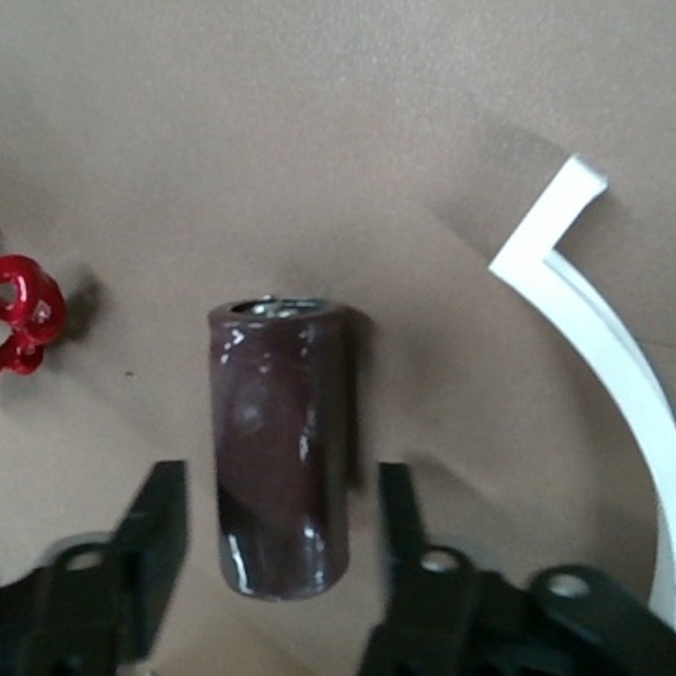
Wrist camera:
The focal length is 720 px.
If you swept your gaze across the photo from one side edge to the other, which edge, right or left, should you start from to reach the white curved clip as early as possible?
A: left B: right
B
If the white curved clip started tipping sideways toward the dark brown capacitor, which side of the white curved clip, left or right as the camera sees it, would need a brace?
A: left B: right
A
